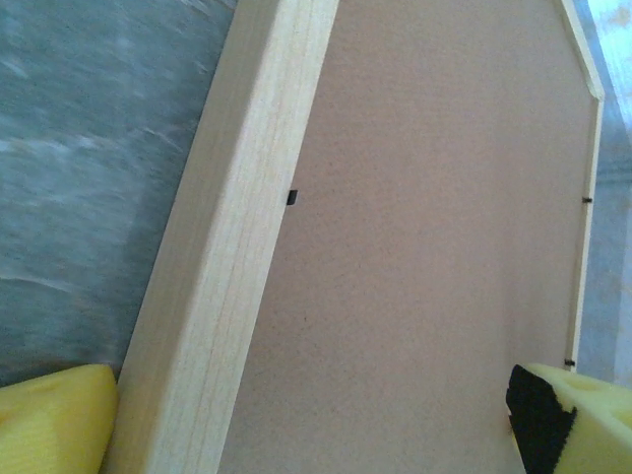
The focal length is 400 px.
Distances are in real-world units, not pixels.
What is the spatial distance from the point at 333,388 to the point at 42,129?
0.12 m

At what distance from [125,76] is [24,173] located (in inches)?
1.29

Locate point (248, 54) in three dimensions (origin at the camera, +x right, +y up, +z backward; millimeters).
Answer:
(-17, 46, -101)

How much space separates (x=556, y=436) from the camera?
0.247 feet

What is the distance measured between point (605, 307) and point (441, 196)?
1.602 feet

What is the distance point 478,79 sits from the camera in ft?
0.72

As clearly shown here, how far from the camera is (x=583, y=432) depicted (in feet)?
0.22

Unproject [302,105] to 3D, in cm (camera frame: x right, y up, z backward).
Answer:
(-0.4, 3.4, -10.2)

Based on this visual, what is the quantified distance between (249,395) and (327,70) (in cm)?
10.9

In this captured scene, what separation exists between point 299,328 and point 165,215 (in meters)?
0.06

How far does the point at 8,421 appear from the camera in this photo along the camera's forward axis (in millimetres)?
67

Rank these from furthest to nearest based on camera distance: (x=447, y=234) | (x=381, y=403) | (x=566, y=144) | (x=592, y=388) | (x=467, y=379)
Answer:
(x=566, y=144) > (x=467, y=379) > (x=447, y=234) > (x=381, y=403) > (x=592, y=388)

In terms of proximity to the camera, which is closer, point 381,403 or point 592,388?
point 592,388

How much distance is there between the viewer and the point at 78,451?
0.08 m

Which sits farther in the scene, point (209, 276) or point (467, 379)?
point (467, 379)

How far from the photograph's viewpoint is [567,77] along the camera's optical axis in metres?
0.34

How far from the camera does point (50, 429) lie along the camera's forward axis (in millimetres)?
69

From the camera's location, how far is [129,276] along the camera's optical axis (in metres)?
0.10

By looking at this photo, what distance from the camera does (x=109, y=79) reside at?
9.5 centimetres

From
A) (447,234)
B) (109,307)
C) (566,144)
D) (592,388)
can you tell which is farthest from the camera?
(566,144)

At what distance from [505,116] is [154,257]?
233mm

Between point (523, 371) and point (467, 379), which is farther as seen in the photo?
point (467, 379)

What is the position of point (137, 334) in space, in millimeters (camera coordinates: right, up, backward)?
(-44, -24, -97)
